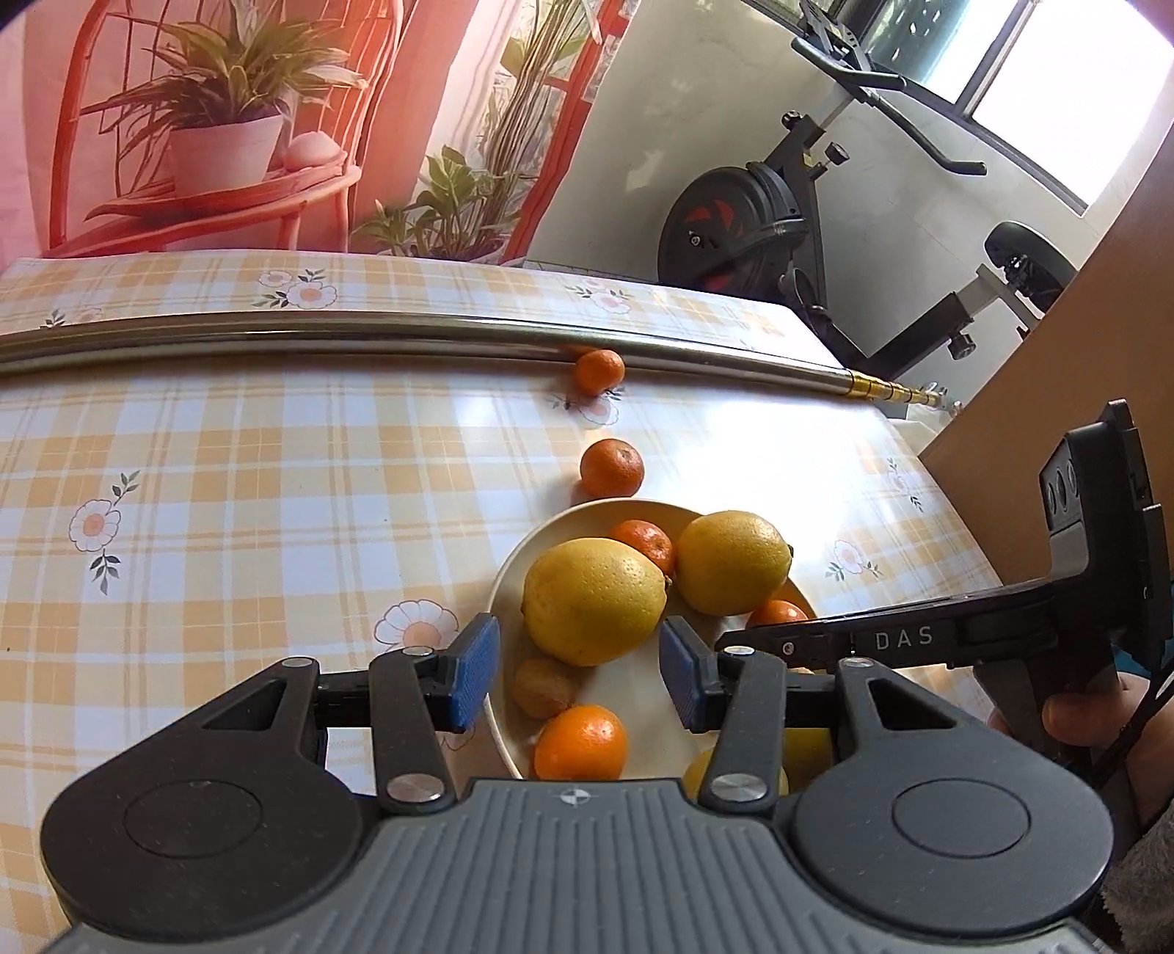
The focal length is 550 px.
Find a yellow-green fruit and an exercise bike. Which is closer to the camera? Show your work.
Yellow-green fruit: pixel (593, 594), depth: about 21.3 cm
Exercise bike: pixel (739, 233), depth: about 116.9 cm
Compare the depths: 21.3 < 116.9
Answer: yellow-green fruit
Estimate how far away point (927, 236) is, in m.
1.018
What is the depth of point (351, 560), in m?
0.241
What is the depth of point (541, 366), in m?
0.383
